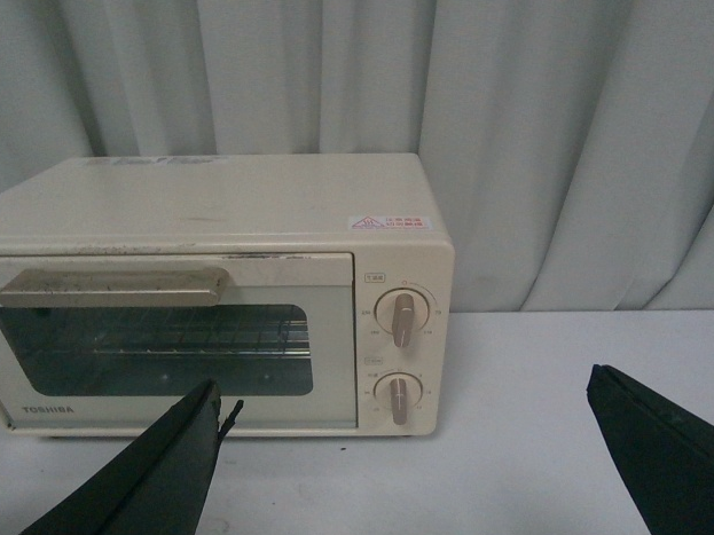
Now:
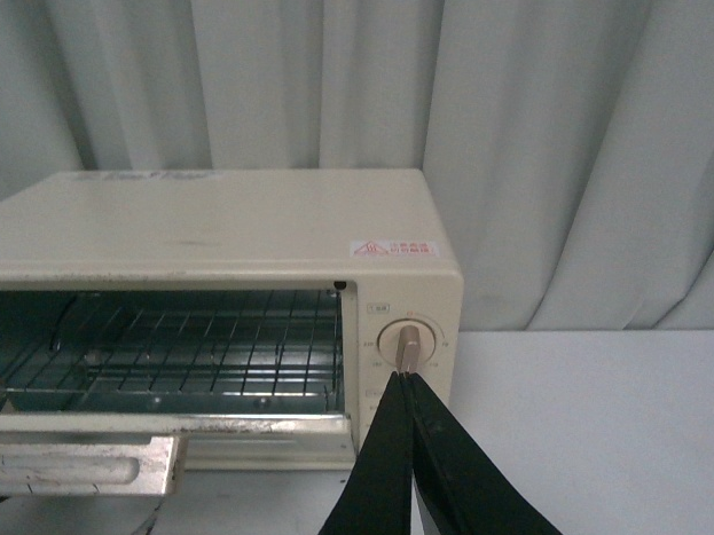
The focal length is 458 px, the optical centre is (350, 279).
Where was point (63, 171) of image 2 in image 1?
[74, 157]
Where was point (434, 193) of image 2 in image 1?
[430, 176]
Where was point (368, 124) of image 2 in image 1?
[366, 110]
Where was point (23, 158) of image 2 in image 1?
[36, 145]
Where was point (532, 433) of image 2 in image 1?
[524, 405]
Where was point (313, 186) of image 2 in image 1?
[313, 169]
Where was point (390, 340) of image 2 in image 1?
[386, 309]
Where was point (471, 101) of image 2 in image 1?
[464, 87]
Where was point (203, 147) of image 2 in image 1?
[208, 134]
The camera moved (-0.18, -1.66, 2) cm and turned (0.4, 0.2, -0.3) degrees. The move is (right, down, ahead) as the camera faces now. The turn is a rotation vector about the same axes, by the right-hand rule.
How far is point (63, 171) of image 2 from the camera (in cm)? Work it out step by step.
Match in image 1: (74, 157)
Lens distortion: small
Corrected for the turn = (74, 157) rotated by (-0.4, -0.2, 0.3) degrees = (73, 159)
Disparity in y = 159 - 171 = -12 px
Pixels from centre = 159 - 279 = -120 px
Depth = (focal length * move down - pixels from centre * move ahead) / disparity = (458 * (-1.66) - (-120) * 2) / (-12) = (-760.28 - (-240)) / (-12) = -520.28 / (-12) = 43.4 cm
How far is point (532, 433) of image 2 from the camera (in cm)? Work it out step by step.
Match in image 1: (524, 405)
Lens distortion: small
Corrected for the turn = (524, 405) rotated by (-0.4, -0.2, 0.3) degrees = (522, 409)
Disparity in y = 409 - 433 = -24 px
Pixels from centre = 409 - 279 = 130 px
Depth = (focal length * move down - pixels from centre * move ahead) / disparity = (458 * (-1.66) - 130 * 2) / (-24) = (-760.28 - 260) / (-24) = -1020.28 / (-24) = 42.5 cm
